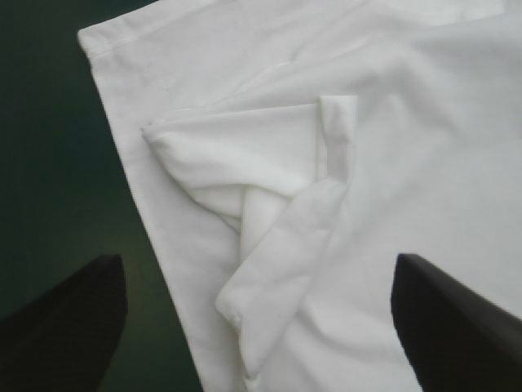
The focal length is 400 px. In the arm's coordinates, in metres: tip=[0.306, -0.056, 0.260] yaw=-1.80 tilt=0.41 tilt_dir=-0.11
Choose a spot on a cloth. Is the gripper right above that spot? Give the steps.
Cloth: at (341, 135)
Spot straight below the gripper: (273, 228)
Gap right in the image ~ 0.053 m
Gap up in the image ~ 0.068 m
Image right, in the arm's axes = (cos(yaw), sin(yaw)) = (cos(-1.80), sin(-1.80)) = (-0.227, -0.974)
Image up, in the arm's axes = (-sin(yaw), cos(yaw)) = (0.974, -0.227)
Move = gap right * image right + gap up * image up = 0.053 * (-0.227, -0.974) + 0.068 * (0.974, -0.227) = (0.054, -0.067) m
Goal = tip + move = (0.306, -0.056) + (0.054, -0.067) = (0.360, -0.123) m
Distance to move = sqrt(0.054**2 + (-0.067)**2) = 0.086 m
Lined up (within 0.02 m)? 0.086 >= 0.02, so no
